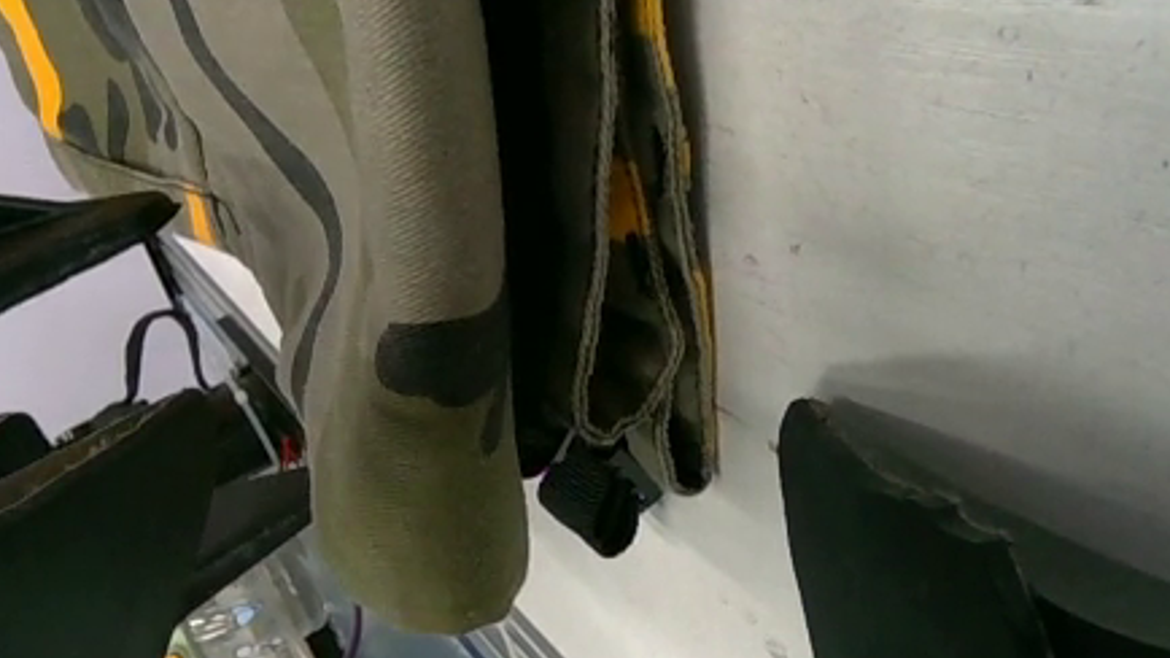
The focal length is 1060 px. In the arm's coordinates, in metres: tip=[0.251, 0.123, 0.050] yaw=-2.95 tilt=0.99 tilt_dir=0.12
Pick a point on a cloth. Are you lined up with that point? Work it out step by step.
Cloth: pixel (386, 44)
Spot straight below the gripper: (495, 422)
Error right in the image ≈ -0.019 m
Error up in the image ≈ 0.053 m
Image right, in the arm's axes = (cos(yaw), sin(yaw)) = (cos(-2.95), sin(-2.95)) = (-0.982, -0.190)
Image up, in the arm's axes = (-sin(yaw), cos(yaw)) = (0.190, -0.982)
Move = error right · image right + error up · image up = -0.019 · (-0.982, -0.190) + 0.053 · (0.190, -0.982) = (0.029, -0.048) m
New position = tip + move = (0.251, 0.123) + (0.029, -0.048) = (0.280, 0.075) m
Distance to move = √(0.029² + (-0.048)²) = 0.056 m
Lined up (within 0.02 m)? 0.056 ≥ 0.02, so no
